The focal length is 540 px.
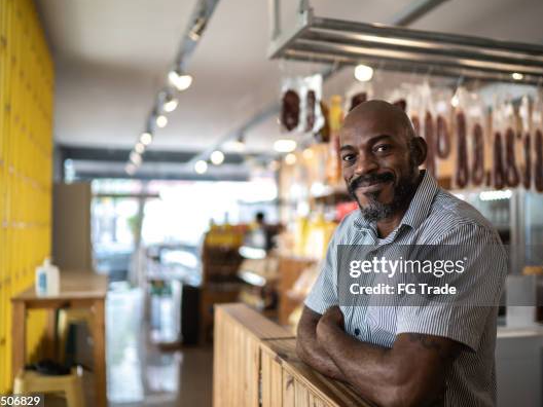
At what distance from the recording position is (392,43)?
2572 millimetres

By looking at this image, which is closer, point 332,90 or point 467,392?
point 467,392

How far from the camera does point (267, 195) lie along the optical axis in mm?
17537

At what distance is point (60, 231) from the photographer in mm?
7428

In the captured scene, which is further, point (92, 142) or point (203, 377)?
point (92, 142)

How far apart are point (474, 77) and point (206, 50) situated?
352 centimetres

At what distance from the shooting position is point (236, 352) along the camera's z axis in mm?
2497

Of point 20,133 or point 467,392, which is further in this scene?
point 20,133

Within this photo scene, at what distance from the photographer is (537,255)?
6.65 feet

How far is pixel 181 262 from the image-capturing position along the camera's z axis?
10.1 metres

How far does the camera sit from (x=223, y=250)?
8.16m

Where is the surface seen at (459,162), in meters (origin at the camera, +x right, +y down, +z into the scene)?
(1.29, -0.28, 3.71)

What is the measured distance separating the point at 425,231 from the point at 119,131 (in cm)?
1041

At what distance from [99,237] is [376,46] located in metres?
15.5

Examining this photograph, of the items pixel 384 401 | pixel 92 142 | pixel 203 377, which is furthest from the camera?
pixel 92 142

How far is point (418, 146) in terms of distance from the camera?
5.41ft

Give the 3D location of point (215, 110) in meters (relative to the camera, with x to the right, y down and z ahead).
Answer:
(-0.95, -1.58, 9.24)

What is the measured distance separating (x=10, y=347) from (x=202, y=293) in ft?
13.9

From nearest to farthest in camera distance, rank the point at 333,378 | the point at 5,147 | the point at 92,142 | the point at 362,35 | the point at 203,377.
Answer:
the point at 333,378 → the point at 362,35 → the point at 5,147 → the point at 203,377 → the point at 92,142

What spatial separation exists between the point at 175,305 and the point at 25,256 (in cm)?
382

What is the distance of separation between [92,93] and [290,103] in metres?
5.63

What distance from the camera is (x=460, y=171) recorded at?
12.2 ft

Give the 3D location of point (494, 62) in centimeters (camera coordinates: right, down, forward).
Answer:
(118, -75, 286)
